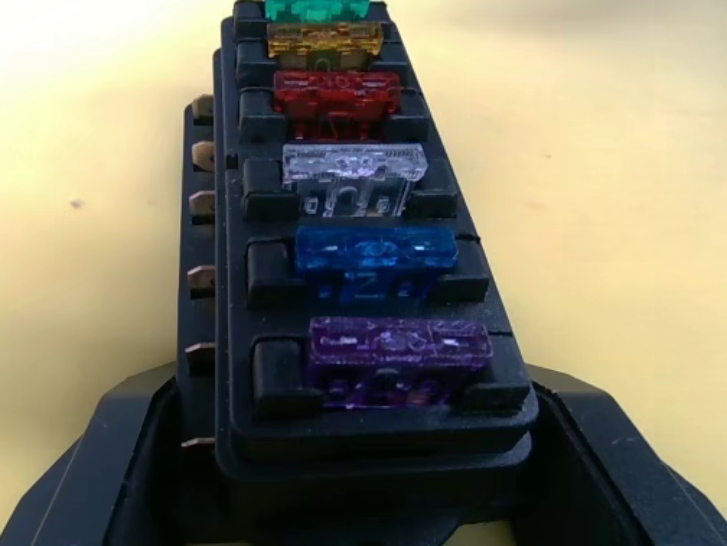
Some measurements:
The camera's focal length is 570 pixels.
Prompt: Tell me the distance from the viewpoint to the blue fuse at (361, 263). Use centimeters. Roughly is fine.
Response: 7cm

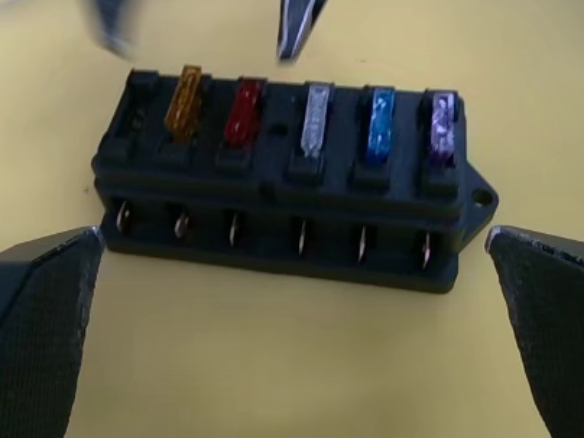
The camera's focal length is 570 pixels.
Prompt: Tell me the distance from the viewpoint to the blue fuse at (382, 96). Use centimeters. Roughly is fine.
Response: 15cm

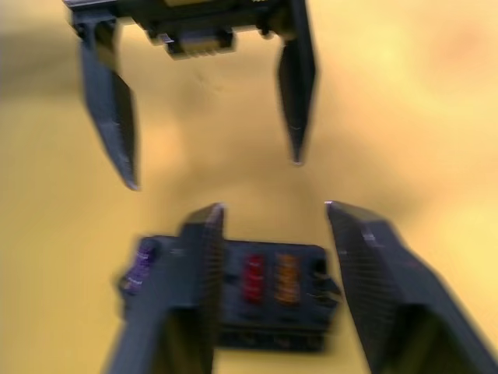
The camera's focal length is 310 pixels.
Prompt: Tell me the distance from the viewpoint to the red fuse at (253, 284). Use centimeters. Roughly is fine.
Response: 13cm

